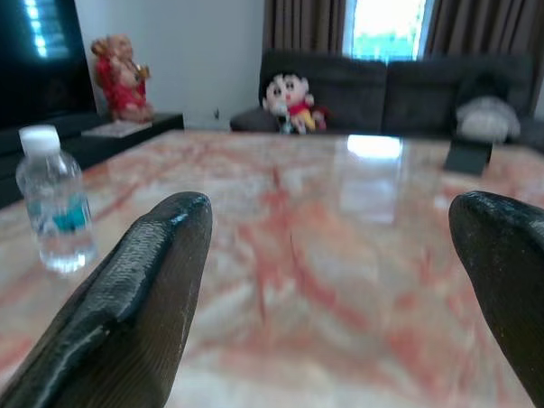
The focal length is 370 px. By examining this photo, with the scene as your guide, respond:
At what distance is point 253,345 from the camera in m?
0.276

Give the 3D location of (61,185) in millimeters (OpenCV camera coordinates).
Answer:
(-195, -17, 340)

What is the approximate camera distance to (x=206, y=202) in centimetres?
10.1

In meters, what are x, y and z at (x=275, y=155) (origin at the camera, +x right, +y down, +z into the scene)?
(0.006, -0.100, 0.760)

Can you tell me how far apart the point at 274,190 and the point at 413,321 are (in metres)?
0.316

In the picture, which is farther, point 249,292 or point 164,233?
point 249,292

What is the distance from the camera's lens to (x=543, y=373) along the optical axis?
0.069m

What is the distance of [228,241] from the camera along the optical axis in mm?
418

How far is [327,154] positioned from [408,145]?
0.681 ft

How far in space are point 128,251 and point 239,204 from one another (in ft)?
1.484

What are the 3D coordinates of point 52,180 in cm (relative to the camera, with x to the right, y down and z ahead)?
(-20.0, -2.2, 33.4)

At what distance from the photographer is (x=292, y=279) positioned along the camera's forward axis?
1.158 ft

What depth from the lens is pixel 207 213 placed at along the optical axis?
102 millimetres

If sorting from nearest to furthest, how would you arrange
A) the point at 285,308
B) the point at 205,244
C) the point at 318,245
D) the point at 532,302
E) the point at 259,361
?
the point at 532,302 < the point at 205,244 < the point at 259,361 < the point at 285,308 < the point at 318,245

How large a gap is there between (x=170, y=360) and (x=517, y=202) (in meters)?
0.082

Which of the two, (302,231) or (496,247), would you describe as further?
(302,231)

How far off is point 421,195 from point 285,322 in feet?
1.159

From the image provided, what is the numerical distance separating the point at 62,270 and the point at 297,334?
241mm

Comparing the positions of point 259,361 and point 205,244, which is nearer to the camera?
point 205,244

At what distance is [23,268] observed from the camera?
1.216ft

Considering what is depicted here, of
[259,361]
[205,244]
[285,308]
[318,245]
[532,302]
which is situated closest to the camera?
[532,302]

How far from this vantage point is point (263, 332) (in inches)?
11.34

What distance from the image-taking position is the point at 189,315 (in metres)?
0.086
